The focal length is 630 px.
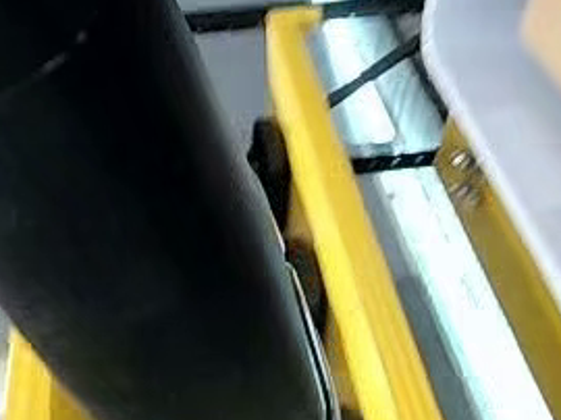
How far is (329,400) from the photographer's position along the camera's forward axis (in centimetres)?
12.1

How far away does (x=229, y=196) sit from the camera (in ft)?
0.262

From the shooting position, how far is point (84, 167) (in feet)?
0.209

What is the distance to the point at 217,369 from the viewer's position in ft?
0.296

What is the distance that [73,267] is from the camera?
7.1cm

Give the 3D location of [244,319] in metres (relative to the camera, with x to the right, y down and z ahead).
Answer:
(-0.005, 0.015, 0.089)

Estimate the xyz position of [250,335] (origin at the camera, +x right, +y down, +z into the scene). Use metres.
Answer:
(-0.005, 0.017, 0.091)

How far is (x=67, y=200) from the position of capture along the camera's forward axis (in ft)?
0.215

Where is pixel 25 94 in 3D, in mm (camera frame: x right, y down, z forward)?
(-24, -11, 57)

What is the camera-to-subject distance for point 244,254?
8.5cm

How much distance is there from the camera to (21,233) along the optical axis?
6.7 cm

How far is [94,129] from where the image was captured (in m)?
0.062
